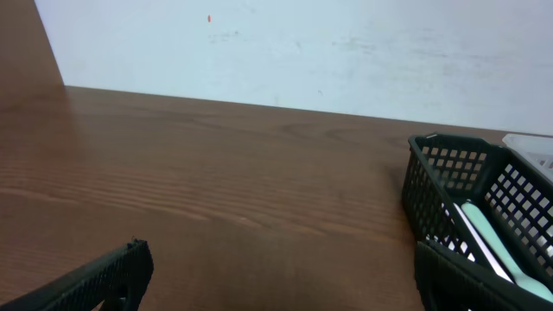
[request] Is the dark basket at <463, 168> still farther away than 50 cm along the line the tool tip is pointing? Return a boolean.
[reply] false
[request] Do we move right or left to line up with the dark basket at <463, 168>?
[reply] right
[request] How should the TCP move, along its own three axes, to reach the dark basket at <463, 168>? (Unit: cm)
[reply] 24.5 cm right / 10.5 cm down / 25.2 cm forward
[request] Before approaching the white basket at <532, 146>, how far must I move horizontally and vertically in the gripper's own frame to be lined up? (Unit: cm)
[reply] 34.2 cm right / 8.0 cm down
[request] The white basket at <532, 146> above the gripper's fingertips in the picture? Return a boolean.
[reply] true
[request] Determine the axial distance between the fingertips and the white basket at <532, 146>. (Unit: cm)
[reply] 27.1 cm
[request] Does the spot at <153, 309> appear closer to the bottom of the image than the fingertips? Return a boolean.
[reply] true
